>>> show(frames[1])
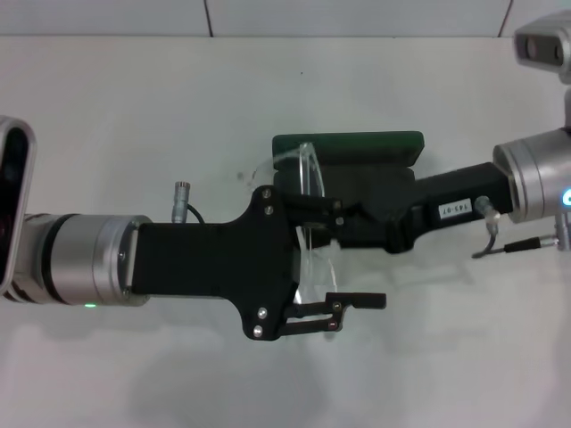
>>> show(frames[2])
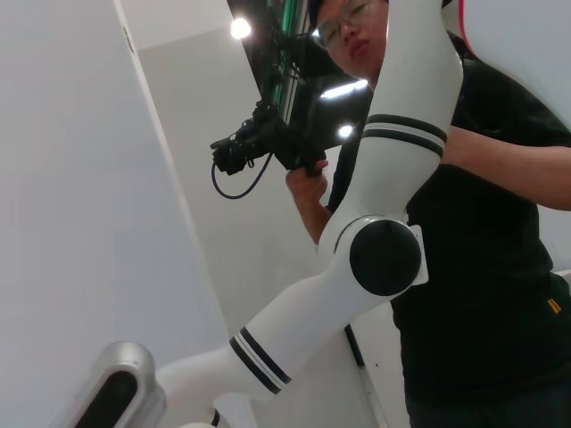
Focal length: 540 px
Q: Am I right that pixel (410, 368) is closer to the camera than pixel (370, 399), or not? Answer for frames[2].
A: Yes
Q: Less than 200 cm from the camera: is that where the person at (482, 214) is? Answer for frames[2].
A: Yes
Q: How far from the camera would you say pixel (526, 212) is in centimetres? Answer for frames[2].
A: Its depth is about 89.5 cm.
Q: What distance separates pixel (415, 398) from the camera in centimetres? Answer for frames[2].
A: Somewhere near 99.4 cm.
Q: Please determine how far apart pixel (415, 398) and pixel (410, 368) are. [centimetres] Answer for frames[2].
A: Roughly 5.2 cm in a straight line.
